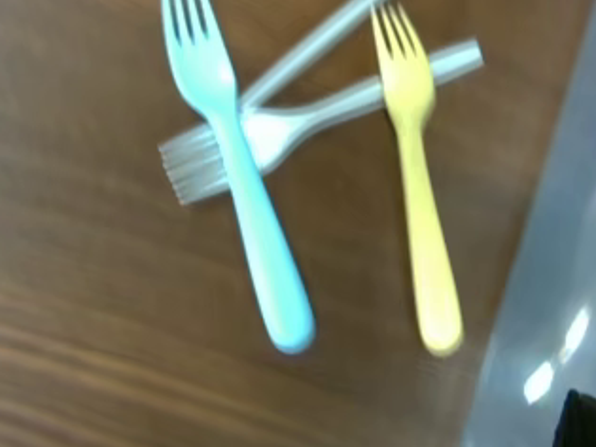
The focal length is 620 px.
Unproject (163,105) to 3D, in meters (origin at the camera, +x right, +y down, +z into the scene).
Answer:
(-0.055, -0.048, 0.247)

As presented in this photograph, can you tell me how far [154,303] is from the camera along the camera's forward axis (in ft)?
0.810

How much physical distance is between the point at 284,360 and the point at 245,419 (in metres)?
0.030

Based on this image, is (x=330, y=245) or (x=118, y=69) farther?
(x=330, y=245)

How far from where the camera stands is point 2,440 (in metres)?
0.228

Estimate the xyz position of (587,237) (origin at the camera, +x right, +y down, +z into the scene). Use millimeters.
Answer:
(148, 7, 323)

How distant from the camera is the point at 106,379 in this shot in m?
0.241

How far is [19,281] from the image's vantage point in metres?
0.229

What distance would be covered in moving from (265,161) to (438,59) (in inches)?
3.91

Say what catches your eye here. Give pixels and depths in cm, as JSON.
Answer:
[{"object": "yellow fork", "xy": [417, 184], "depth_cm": 28.3}, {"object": "blue fork", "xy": [233, 177], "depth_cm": 25.1}]

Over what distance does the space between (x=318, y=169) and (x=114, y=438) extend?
0.139 meters

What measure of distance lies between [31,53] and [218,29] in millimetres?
75

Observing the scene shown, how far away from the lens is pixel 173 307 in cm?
25.0

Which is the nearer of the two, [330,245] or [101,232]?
[101,232]

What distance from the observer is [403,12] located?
0.930ft

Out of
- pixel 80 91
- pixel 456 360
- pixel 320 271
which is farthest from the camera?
pixel 456 360

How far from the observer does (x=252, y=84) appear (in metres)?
0.260

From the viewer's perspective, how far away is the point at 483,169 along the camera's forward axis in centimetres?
30.1
